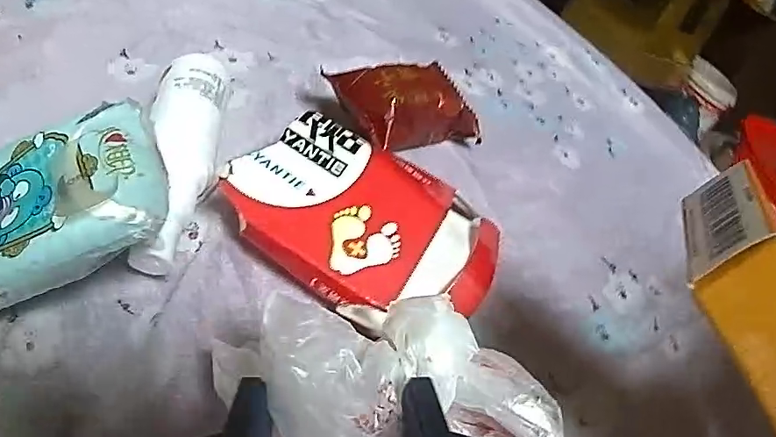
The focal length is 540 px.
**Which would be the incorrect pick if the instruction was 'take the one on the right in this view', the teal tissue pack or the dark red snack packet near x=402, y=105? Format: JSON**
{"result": "the teal tissue pack"}

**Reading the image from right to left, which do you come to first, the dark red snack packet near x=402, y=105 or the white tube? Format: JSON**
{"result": "the dark red snack packet"}

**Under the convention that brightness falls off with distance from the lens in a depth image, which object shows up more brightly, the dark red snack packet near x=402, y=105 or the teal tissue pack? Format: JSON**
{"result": "the teal tissue pack"}

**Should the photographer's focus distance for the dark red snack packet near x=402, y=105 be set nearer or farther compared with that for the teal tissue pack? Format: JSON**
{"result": "farther"}

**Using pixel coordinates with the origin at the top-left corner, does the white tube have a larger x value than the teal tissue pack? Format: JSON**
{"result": "yes"}

